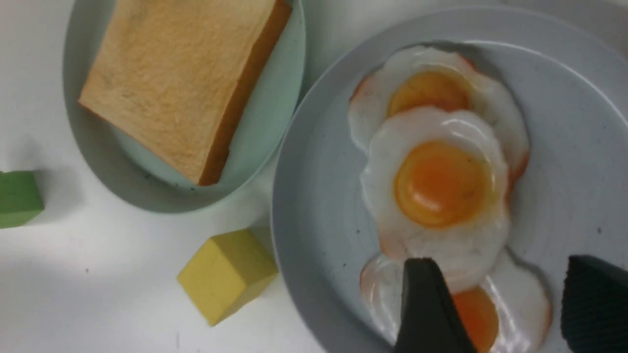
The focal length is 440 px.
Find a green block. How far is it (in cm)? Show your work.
Location: (17, 198)
Edges: (22, 170), (22, 225)
Size in the image = 225 − 170 = 55 px
True size ≈ 4.3 cm
Depth = focal length × true size / size in the image = 440 × 4.3 / 55 = 34.4 cm
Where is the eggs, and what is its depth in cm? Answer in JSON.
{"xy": [441, 182], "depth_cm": 20.1}
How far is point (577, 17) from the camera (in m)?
0.201
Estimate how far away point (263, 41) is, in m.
0.252
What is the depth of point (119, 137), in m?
0.313
